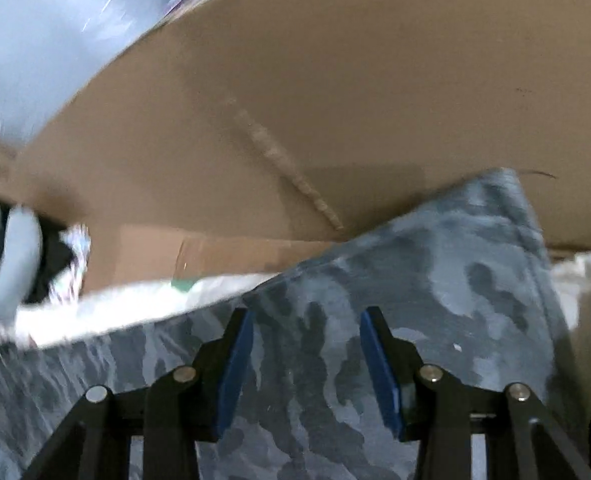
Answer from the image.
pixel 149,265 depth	36.6 cm
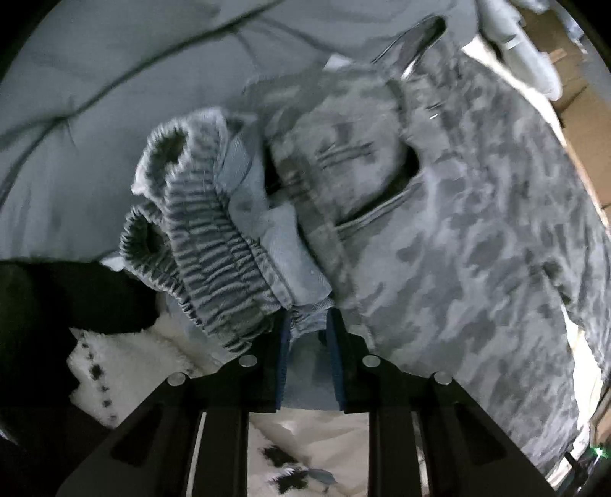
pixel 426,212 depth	17.1 cm
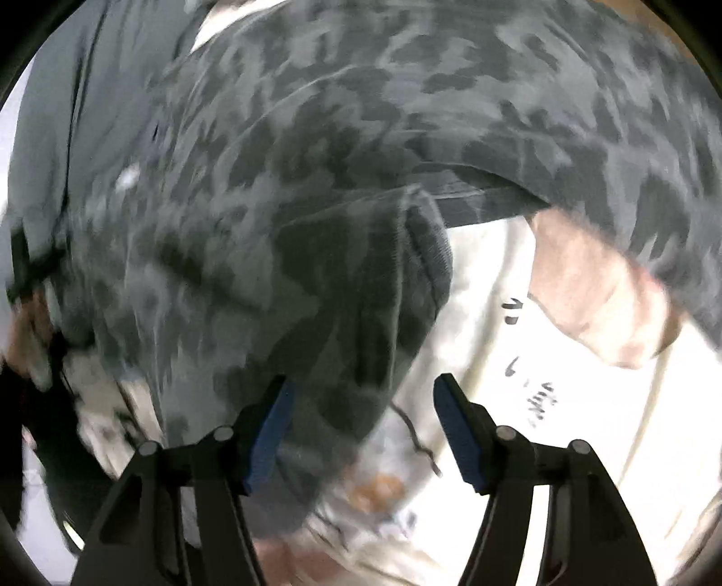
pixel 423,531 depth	16.8 cm
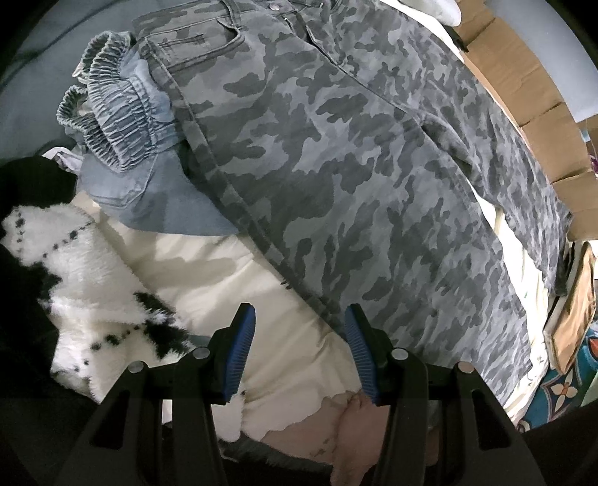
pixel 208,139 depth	18.7 cm
